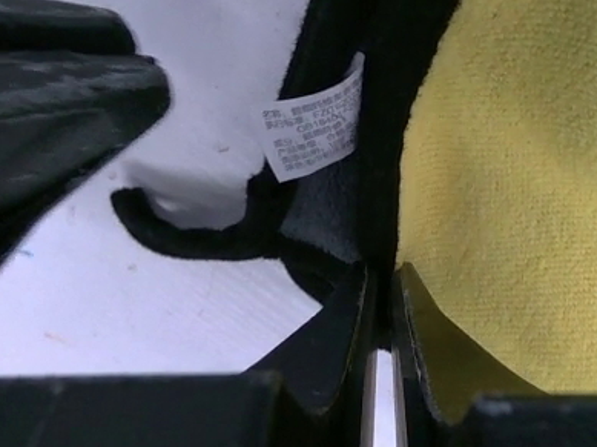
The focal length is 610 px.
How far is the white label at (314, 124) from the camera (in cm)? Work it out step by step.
True span: about 2.2 cm
Opposite edges: (264, 152), (359, 101)
Apparent span = sqrt((359 - 264)^2 + (152 - 101)^2) = 108 px
Distance from the camera = focal length * true span / apparent span = 610 * 2.2 / 108 = 12.4 cm
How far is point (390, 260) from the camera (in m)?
0.148
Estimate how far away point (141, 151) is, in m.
0.163
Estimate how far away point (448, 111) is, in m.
0.128
